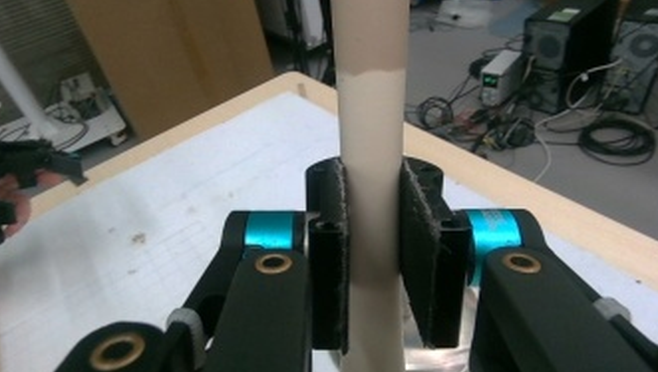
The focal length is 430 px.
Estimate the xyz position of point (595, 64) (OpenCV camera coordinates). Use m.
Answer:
(1.000, -0.455, 1.609)

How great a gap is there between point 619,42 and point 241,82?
159.0 centimetres

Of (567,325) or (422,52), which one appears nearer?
(567,325)

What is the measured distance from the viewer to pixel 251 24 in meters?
2.041

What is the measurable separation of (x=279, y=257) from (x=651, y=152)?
1710 millimetres

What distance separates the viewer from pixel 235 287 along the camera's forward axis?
6.2 cm

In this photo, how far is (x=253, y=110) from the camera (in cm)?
74.8

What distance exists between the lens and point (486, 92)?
1739 mm

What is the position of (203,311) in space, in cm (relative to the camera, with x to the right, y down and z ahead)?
(-2.0, 2.0, 6.9)

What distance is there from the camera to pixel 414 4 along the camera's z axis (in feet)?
9.376

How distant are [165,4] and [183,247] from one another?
5.353 feet

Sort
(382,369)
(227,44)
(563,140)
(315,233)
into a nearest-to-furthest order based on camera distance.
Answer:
(315,233) → (382,369) → (563,140) → (227,44)

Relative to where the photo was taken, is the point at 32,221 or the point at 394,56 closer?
the point at 394,56

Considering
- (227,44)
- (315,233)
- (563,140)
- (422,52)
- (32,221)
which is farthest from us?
(422,52)

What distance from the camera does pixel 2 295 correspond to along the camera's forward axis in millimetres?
513

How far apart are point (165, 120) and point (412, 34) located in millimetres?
1466

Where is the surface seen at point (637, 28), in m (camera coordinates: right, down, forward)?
(1.006, -0.513, 1.396)

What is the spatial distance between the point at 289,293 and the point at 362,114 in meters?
0.044

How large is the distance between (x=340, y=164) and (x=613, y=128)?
5.777 feet

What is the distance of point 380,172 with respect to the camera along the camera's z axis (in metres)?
0.095

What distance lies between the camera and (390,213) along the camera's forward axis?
9.9cm

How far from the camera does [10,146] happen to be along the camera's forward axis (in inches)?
18.61

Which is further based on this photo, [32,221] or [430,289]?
[32,221]
